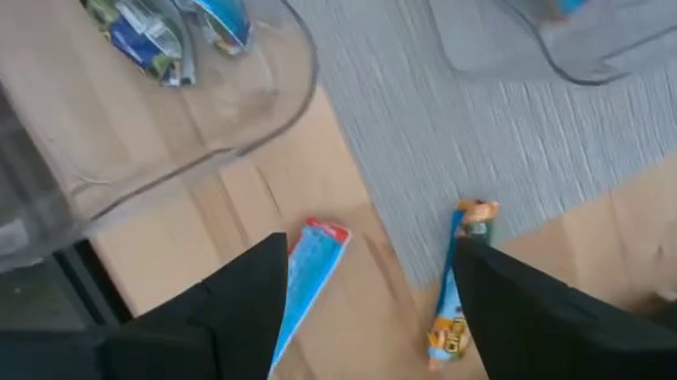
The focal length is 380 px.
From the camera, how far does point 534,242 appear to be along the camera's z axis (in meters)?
0.289

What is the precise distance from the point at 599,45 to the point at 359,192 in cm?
20.7

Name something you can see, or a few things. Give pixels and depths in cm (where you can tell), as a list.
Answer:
- brown-orange bar (451, 294)
- blue bar (314, 259): 24.9 cm

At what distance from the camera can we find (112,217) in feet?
0.776

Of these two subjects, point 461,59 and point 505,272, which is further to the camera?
point 461,59

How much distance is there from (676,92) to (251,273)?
364 millimetres

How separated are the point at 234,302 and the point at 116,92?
0.218 meters

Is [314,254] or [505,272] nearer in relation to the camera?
[505,272]

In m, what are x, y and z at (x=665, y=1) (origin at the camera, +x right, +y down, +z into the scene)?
(0.242, -0.139, 0.282)

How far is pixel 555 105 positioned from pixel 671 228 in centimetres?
14.9

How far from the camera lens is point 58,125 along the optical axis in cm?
22.7

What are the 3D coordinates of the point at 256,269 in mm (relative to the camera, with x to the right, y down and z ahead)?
(-17, 16, 77)

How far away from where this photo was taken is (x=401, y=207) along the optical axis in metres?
0.267

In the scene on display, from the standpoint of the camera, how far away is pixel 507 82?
0.881ft

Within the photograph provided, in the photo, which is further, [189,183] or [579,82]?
[579,82]

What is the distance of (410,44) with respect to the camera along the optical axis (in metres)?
0.253

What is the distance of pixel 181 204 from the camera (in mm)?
243

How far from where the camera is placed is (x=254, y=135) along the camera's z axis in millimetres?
244
